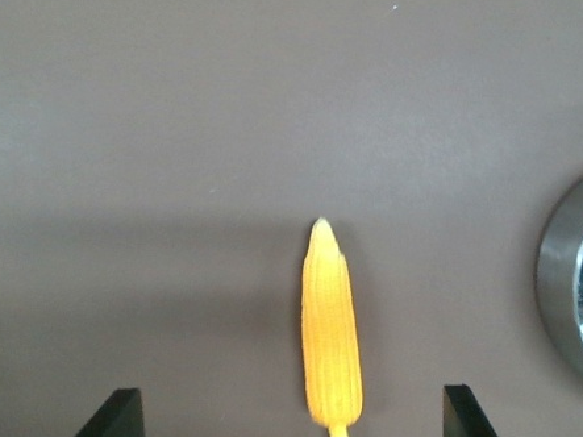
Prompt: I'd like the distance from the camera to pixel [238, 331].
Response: Around 483 millimetres.

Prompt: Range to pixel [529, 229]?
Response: Around 450 millimetres.

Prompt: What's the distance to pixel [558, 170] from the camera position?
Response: Around 444 millimetres.

